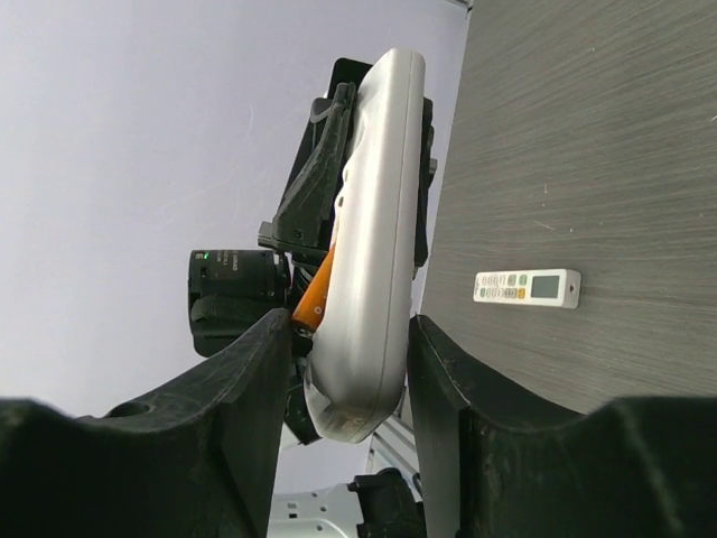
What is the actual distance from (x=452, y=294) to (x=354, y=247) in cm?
55.3

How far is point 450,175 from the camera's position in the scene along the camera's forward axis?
72.9 cm

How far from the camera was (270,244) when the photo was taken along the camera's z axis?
0.237 metres

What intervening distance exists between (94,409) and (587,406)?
641mm

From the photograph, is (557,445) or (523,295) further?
(523,295)

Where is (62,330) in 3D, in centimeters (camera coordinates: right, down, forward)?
(-41.4, 8.5, 67.1)

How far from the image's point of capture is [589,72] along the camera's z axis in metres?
0.491

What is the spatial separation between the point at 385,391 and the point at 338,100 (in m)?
0.109

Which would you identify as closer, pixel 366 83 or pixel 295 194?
pixel 366 83

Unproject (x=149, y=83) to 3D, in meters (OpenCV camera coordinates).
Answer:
(-0.301, -0.267, 0.694)

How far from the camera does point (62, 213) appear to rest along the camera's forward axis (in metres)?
0.665

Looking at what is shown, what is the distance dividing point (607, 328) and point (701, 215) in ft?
0.378

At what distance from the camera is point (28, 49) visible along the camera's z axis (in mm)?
645

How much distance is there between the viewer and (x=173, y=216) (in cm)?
71.2

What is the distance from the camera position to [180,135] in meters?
0.711

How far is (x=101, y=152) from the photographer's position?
2.224ft

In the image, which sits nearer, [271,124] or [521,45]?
[521,45]

